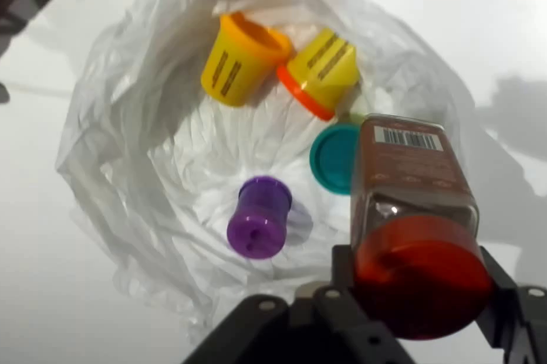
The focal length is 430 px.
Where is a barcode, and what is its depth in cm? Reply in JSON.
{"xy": [395, 136], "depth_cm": 17.9}
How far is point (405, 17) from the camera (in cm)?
29.6
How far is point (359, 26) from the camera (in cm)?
26.2
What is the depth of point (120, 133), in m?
0.34
